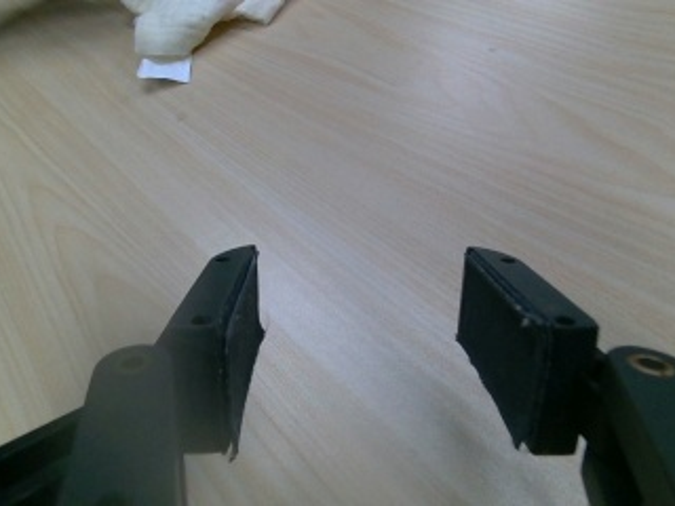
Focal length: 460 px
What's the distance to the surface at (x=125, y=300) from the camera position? about 17 cm
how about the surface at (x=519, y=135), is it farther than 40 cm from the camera no
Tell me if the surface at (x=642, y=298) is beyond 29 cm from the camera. no
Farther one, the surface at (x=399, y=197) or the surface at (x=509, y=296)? the surface at (x=399, y=197)
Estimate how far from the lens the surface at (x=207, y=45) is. about 28 cm
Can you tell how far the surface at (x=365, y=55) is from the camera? about 24 cm
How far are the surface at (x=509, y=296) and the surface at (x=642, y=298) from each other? about 9 cm
